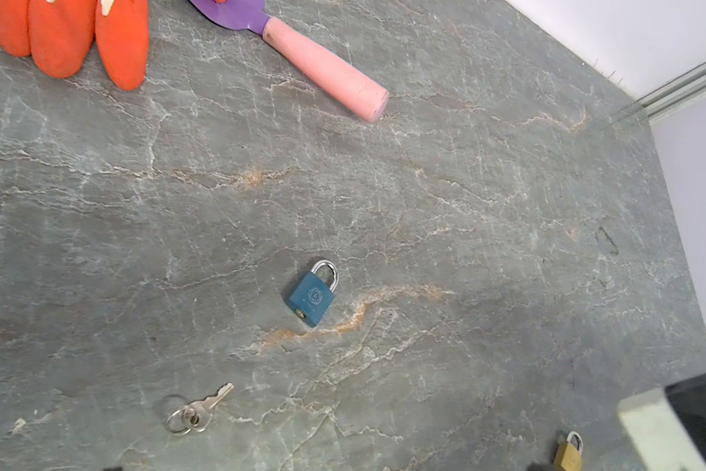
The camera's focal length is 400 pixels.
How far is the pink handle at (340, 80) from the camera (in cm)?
28.6
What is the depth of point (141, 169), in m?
0.230
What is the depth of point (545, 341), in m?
0.374
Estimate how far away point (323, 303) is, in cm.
25.5
